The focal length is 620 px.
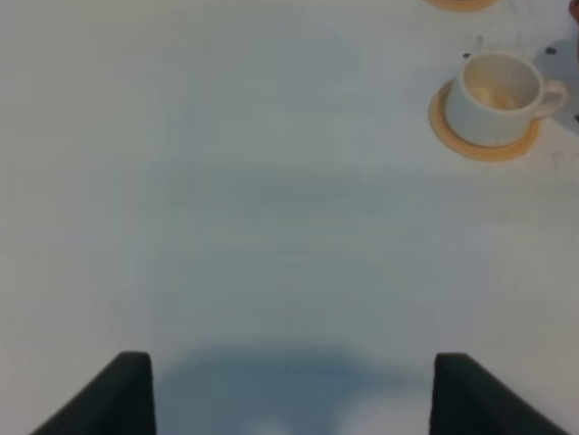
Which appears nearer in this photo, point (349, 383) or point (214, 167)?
point (349, 383)

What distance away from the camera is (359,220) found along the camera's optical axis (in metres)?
0.37

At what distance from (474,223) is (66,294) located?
23.9 centimetres

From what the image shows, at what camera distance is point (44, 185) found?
38.0 centimetres

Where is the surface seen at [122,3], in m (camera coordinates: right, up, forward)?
(-0.128, 0.163, 0.475)

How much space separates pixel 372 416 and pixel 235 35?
0.945 ft

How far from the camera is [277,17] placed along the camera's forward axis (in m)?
0.47

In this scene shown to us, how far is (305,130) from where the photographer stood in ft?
1.35

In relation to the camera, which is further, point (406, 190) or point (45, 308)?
point (406, 190)

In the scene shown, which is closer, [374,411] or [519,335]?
[374,411]

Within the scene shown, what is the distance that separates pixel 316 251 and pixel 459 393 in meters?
0.26

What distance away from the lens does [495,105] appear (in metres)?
0.41

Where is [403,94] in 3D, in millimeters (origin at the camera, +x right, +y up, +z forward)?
(79, 85, 430)

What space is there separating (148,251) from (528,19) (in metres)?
0.33

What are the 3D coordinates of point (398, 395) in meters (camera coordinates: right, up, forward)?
(0.055, -0.091, 0.316)

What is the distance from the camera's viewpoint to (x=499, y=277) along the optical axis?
355 mm

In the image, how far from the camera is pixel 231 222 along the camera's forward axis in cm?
37.0

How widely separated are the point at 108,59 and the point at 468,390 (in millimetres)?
399

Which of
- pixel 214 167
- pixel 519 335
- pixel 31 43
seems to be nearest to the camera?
pixel 519 335

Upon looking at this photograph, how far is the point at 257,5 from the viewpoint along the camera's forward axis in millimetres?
477

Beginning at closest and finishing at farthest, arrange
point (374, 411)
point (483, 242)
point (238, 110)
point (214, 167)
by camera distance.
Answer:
point (374, 411) < point (483, 242) < point (214, 167) < point (238, 110)

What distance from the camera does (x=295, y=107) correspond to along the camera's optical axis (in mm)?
421

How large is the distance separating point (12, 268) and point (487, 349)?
264 millimetres
